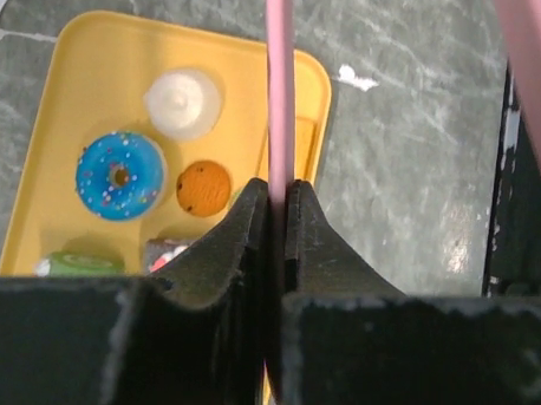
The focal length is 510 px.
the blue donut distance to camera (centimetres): 38.4
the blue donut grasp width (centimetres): 6.6
